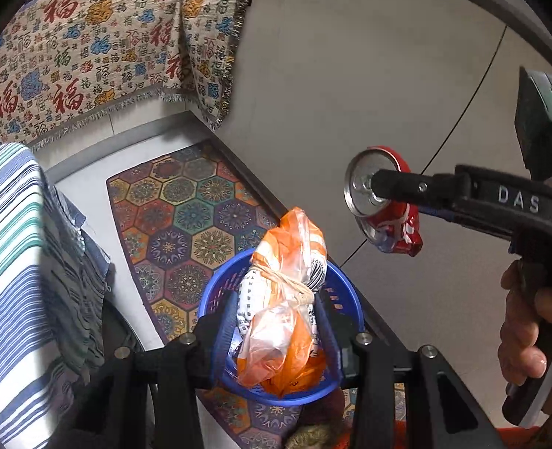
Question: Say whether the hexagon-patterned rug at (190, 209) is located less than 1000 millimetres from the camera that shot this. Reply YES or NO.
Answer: YES

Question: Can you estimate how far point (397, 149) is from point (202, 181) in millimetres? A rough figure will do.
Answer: approximately 647 millimetres

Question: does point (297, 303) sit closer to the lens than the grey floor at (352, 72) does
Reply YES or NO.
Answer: YES

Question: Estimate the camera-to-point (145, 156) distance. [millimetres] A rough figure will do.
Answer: approximately 795 millimetres

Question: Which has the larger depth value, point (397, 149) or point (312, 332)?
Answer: point (397, 149)

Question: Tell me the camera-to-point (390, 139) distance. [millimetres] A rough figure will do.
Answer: approximately 324 millimetres

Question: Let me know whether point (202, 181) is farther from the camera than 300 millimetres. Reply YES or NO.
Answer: YES

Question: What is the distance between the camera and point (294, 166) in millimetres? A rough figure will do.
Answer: approximately 537 millimetres

